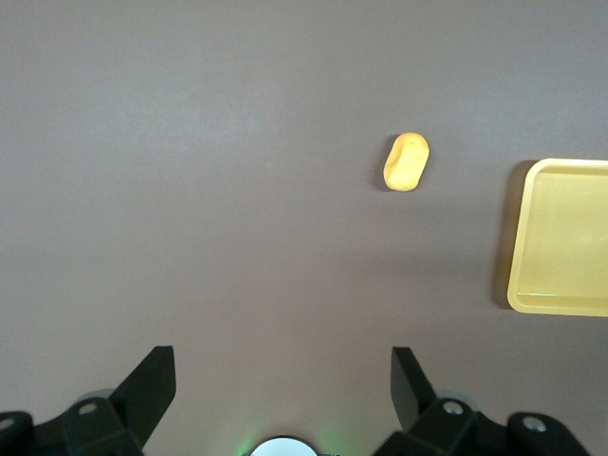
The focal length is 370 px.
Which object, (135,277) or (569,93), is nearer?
(569,93)

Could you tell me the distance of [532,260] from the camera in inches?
24.75

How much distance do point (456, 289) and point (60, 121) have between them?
744mm

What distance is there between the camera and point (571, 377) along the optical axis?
0.67 meters

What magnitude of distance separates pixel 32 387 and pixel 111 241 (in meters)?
0.35

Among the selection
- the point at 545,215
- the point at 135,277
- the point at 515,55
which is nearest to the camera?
the point at 515,55

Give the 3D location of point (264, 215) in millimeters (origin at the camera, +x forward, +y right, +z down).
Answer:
(638, -73, -29)

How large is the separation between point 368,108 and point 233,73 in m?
0.23

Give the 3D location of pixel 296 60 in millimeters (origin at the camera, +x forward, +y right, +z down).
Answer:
(588, -16, -275)

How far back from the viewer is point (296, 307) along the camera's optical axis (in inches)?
26.26

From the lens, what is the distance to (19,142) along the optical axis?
2.077ft

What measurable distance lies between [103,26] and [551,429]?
2.430 feet

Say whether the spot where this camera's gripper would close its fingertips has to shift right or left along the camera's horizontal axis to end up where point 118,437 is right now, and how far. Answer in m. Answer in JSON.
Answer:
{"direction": "left", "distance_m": 0.036}

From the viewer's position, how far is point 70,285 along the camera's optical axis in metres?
0.68

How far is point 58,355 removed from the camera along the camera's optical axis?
0.71m

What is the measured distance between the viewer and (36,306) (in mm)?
691

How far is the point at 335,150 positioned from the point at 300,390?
1.477 ft

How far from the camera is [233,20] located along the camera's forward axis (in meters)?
0.58

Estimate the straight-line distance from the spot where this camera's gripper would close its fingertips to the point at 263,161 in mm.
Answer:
495

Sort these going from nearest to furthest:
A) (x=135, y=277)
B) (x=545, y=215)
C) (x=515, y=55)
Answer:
1. (x=515, y=55)
2. (x=545, y=215)
3. (x=135, y=277)

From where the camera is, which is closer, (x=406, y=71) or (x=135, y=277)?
(x=406, y=71)

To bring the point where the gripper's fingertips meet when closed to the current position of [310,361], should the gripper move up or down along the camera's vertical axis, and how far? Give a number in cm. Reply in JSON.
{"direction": "down", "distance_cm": 17.9}

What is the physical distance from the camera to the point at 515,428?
0.311 feet

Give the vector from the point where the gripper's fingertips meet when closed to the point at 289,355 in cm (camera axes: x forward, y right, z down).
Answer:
(52.1, -2.3, 16.8)

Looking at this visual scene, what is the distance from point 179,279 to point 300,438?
1.282 feet

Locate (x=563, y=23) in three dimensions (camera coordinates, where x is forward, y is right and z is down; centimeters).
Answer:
(55.9, 39.3, -31.9)

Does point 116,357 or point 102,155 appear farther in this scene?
point 116,357
